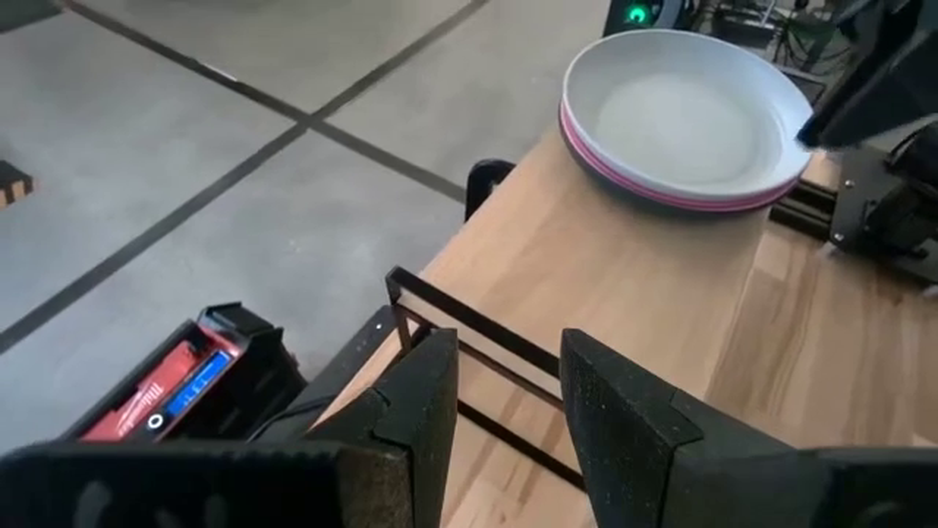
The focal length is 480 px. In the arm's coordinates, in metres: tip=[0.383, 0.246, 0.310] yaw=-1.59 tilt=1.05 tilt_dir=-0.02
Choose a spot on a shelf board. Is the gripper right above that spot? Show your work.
Shelf board: at (616, 294)
Where the gripper would land: (490, 524)
Gap right in the image ≈ 0.088 m
Gap up in the image ≈ 0.142 m
Image right, in the arm's axes = (cos(yaw), sin(yaw)) = (cos(-1.59), sin(-1.59)) = (-0.019, -1.000)
Image up, in the arm's axes = (-sin(yaw), cos(yaw)) = (1.000, -0.019)
Move = gap right · image right + gap up · image up = 0.088 · (-0.019, -1.000) + 0.142 · (1.000, -0.019) = (0.140, -0.091) m
Goal = tip + move = (0.383, 0.246) + (0.140, -0.091) = (0.523, 0.155) m
Length of the move = √(0.140² + (-0.091)²) = 0.167 m
Lined up (within 0.02 m)? 0.167 ≥ 0.02, so no
